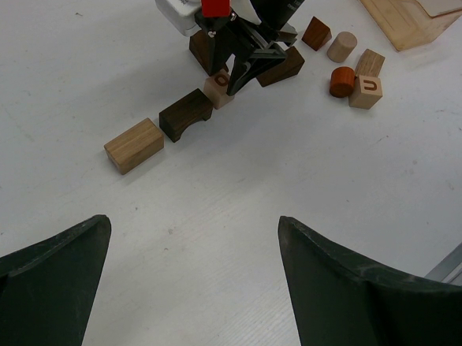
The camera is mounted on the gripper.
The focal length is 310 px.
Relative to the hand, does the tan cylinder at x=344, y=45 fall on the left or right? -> Right!
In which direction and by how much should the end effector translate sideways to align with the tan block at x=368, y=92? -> My estimate is 21.7 centimetres right.
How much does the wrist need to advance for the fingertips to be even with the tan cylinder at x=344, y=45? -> 34.0 centimetres ahead.
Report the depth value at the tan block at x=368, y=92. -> 39.8 centimetres or so.
